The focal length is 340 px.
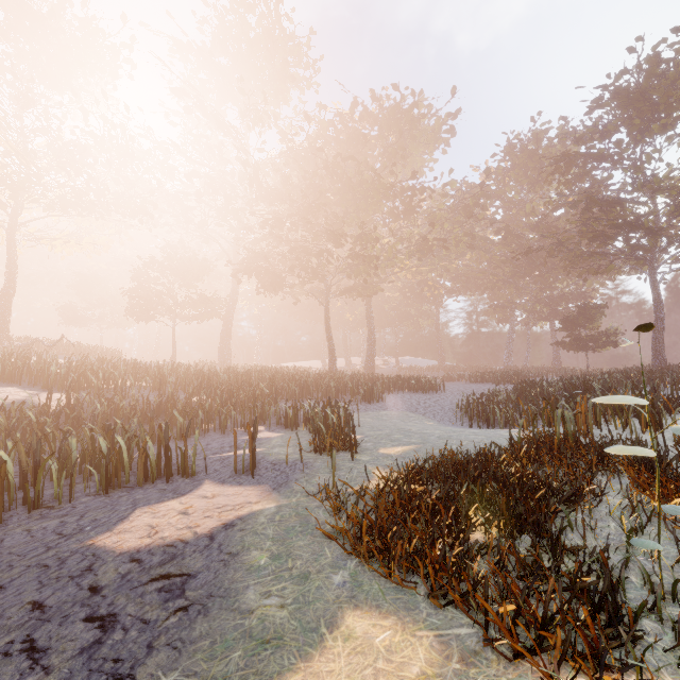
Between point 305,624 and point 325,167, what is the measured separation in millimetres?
31653

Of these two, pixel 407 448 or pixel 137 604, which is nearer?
pixel 137 604

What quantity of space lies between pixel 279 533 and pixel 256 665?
199 cm

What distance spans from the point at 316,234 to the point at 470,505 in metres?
27.0

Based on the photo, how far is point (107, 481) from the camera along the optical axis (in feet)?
21.1

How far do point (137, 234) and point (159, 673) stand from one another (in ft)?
212

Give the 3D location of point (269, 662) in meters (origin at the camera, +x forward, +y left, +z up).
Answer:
(2.48, 0.52, -2.35)

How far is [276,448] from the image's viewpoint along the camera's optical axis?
31.1 ft

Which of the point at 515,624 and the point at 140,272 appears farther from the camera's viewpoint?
the point at 140,272

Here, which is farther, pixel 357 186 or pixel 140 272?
pixel 140 272

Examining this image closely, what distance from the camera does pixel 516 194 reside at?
48469 mm

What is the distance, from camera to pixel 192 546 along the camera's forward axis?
13.8 feet

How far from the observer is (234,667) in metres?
2.45

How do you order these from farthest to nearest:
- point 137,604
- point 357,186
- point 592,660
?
point 357,186
point 137,604
point 592,660

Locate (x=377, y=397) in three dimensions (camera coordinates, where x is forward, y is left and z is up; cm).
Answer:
(2273, -252, -387)

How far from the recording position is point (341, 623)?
2.84 metres

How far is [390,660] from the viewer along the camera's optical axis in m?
2.47

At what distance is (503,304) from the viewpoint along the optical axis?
173 ft

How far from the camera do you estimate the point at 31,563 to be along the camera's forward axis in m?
4.02

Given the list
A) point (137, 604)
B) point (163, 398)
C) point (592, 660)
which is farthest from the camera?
point (163, 398)

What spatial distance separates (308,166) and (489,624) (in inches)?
1570

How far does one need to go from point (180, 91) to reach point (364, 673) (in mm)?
35027

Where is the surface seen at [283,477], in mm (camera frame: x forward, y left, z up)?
(6828, 1142, -2763)
